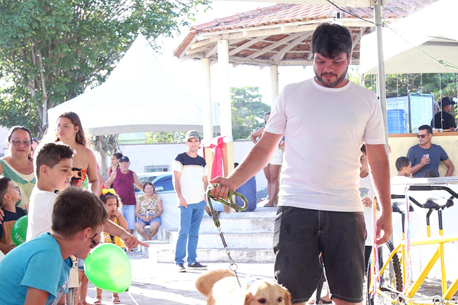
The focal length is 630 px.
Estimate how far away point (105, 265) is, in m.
3.828
